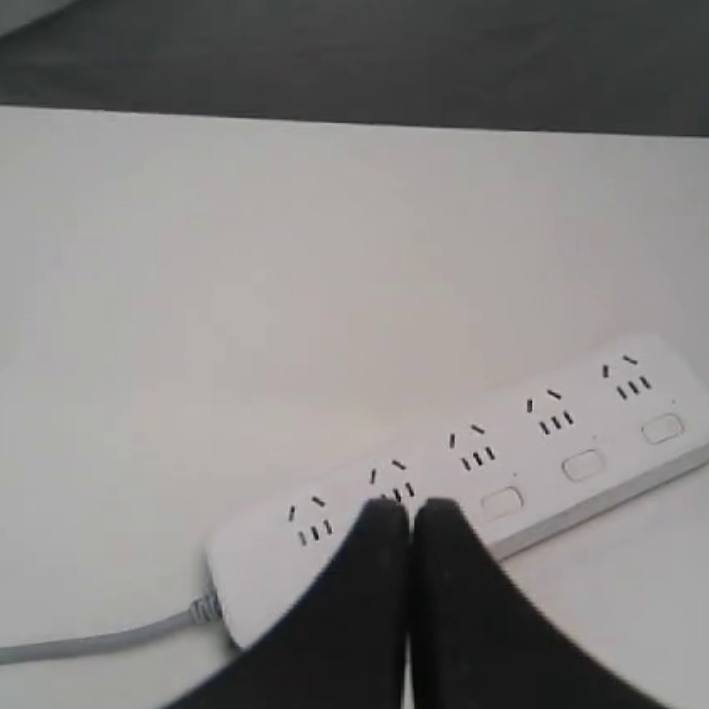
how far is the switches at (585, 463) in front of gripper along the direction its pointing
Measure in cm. 25.0 centimeters.
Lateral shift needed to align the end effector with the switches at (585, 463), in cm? Right 8.9 centimeters.
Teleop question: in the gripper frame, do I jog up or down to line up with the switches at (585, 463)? Down.
